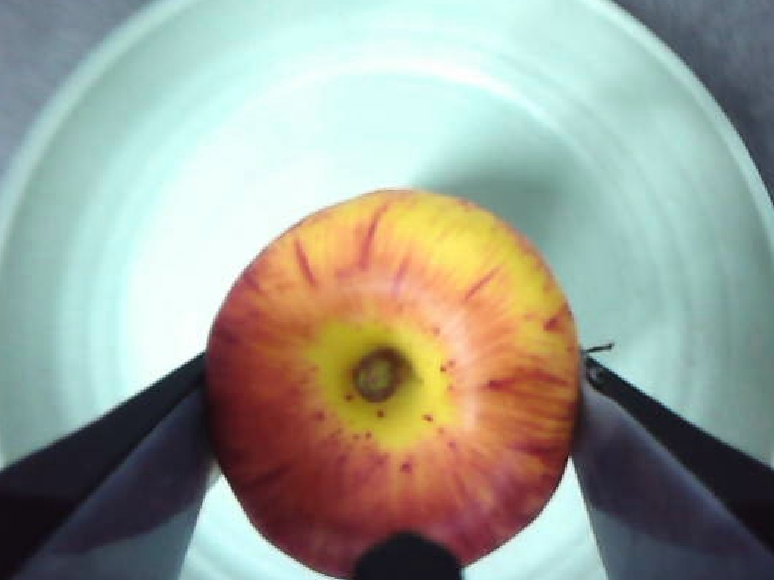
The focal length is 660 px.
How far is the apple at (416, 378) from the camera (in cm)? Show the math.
Physical span ≈ 6.3 cm
Opposite edges: (208, 399), (577, 362)
Apparent span = √((577 − 208)² + (399 − 362)²) = 371 px
Depth = focal length × physical span ÷ apparent span = 660 × 6.3 ÷ 371 = 11.2 cm
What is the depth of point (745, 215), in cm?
15.5
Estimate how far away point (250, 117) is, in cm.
18.6
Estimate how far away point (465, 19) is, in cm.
17.2
